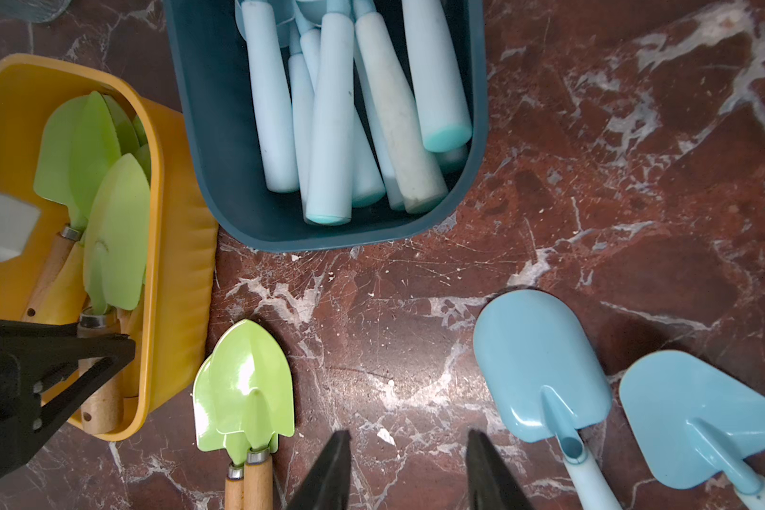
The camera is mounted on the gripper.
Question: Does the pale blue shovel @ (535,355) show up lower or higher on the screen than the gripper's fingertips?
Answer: The pale blue shovel @ (535,355) is higher in the photo.

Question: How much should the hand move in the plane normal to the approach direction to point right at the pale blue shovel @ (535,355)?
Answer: It's 7.9 centimetres right and 5.3 centimetres down in the gripper's frame.

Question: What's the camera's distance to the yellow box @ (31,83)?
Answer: The depth is 22.1 centimetres.

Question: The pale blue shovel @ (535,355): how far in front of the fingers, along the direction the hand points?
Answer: Around 9.4 centimetres to go.

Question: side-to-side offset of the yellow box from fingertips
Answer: Estimate: 26.3 centimetres left.

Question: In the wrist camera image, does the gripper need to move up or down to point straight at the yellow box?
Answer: Up.

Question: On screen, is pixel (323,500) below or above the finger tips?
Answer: In the image, pixel (323,500) is below the finger tips.

